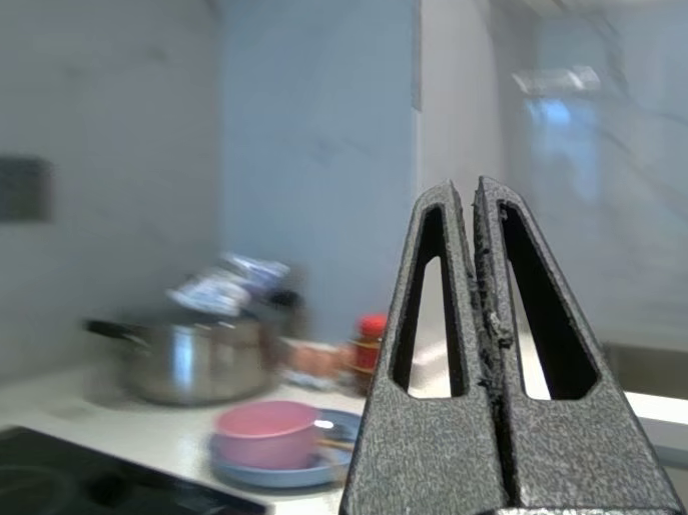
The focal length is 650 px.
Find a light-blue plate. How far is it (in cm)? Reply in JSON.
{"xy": [328, 464], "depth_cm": 70.4}
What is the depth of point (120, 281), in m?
1.03
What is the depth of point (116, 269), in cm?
102.3
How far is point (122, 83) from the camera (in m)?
1.01
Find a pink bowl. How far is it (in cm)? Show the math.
Position in the image: (262, 444)
Edge pixels: (216, 435), (317, 435)
Size in pixels = 317 - 216 = 101 px
Actual size ~ 10.5 cm
Distance from the camera = focal length * actual size / size in pixels = 650 * 10.5 / 101 = 67.6 cm
